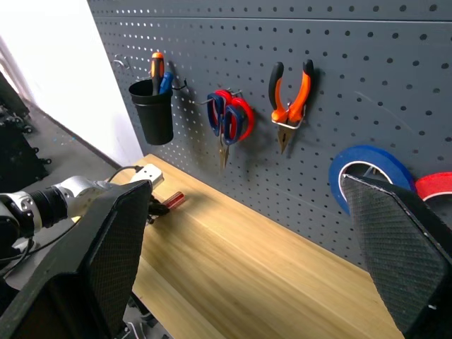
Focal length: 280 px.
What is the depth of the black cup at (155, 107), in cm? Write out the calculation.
Physical span: about 13.2 cm
Opposite edges: (146, 79), (168, 142)
Span in the image = sqrt((168 - 146)^2 + (142 - 79)^2) = 67 px
Depth = focal length * physical span / span in the image = 280 * 13.2 / 67 = 55.2 cm
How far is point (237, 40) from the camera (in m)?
0.396
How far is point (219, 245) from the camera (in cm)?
57.0
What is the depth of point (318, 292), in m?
0.463
